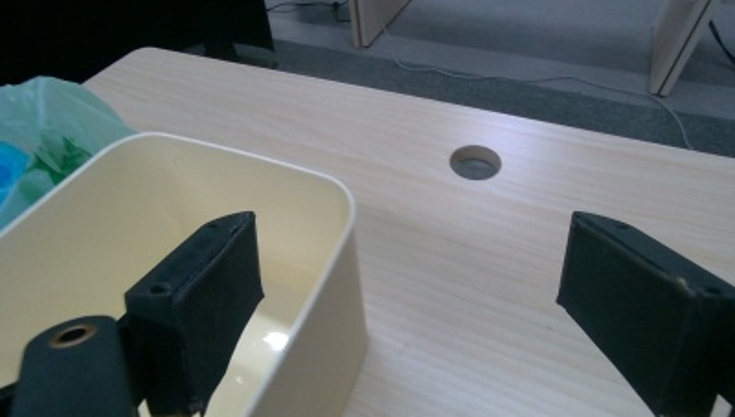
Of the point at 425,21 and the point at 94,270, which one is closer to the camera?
the point at 94,270

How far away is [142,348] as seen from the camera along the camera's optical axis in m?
0.066

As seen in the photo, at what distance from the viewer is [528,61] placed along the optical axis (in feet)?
5.404

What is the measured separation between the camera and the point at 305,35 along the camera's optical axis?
1920 mm

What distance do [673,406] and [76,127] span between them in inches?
12.79

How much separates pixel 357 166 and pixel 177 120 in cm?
24.1

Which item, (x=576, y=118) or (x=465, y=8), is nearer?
(x=576, y=118)

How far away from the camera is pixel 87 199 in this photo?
0.216 metres

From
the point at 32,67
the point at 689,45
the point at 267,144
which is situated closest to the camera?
the point at 267,144

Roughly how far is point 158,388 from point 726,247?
399 mm

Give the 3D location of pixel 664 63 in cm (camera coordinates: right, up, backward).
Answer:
(104.4, 51.1, -137.2)

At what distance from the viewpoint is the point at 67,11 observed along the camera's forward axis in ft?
3.868

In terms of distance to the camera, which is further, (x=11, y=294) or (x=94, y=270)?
(x=94, y=270)

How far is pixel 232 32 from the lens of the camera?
5.158 ft

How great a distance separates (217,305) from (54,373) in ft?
0.091

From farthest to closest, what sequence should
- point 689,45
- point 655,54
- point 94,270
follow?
1. point 655,54
2. point 689,45
3. point 94,270

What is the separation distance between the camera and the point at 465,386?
0.261 meters

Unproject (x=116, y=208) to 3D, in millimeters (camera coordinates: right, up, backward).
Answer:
(-144, 0, -231)

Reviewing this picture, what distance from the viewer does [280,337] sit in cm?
29.7

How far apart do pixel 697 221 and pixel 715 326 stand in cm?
34.1

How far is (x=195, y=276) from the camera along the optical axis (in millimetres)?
70

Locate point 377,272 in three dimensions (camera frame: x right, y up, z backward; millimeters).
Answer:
(8, -52, -322)

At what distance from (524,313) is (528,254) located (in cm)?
5.3
